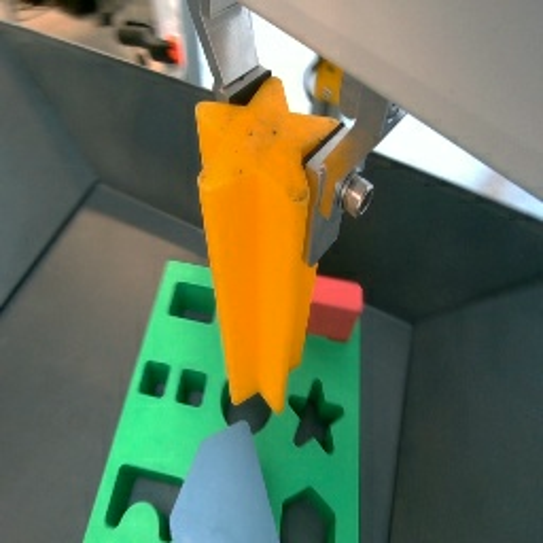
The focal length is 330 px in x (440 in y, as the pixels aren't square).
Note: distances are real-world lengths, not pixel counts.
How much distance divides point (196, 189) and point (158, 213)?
8.0 cm

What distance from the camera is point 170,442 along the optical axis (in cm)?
31.1

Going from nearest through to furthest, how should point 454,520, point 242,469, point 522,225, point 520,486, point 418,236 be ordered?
point 242,469
point 520,486
point 454,520
point 522,225
point 418,236

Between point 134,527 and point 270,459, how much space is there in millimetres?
124

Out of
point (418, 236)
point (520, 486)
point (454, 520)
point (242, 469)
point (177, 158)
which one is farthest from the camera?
point (177, 158)

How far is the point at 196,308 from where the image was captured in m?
0.416

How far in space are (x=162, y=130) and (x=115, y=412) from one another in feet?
0.873

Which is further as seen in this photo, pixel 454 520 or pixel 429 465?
pixel 429 465

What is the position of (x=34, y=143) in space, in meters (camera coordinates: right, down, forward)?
(-0.325, -0.136, 0.463)

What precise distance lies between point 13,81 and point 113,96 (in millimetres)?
153

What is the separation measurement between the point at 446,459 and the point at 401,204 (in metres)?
0.197

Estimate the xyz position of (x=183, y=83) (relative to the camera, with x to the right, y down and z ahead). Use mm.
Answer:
(-97, -168, 392)

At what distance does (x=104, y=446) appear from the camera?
35.3 centimetres

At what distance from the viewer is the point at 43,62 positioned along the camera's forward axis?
1.471 feet

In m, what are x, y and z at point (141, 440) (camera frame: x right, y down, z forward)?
(-0.117, 0.120, 0.311)

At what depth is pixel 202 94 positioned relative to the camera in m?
0.389

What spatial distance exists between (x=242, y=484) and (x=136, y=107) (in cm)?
37.4

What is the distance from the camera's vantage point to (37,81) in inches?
18.45

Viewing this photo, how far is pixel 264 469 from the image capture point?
30.4cm

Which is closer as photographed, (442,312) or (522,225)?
(522,225)

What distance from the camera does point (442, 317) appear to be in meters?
0.398

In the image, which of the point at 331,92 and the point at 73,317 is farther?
the point at 73,317

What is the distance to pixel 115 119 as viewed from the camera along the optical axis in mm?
450
